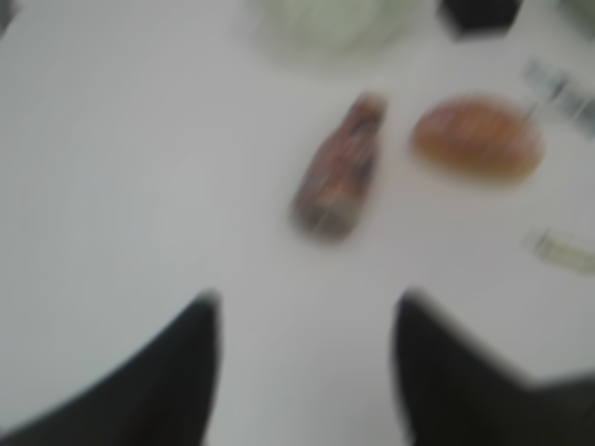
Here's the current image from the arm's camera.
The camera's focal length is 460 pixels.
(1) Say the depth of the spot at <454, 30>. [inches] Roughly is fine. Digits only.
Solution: 24
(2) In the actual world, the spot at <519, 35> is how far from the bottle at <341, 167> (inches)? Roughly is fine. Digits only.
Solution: 15
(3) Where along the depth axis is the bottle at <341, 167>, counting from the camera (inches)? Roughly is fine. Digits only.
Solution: 15
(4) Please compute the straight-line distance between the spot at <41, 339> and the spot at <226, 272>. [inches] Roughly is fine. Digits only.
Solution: 6
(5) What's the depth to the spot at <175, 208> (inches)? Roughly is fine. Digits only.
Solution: 17
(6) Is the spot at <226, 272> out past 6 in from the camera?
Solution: yes
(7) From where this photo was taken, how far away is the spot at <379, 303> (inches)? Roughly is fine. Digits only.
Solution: 15
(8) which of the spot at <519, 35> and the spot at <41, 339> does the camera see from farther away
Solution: spot at <519, 35>
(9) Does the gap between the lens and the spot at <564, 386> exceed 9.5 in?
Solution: yes
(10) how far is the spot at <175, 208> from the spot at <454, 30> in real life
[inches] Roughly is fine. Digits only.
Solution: 17
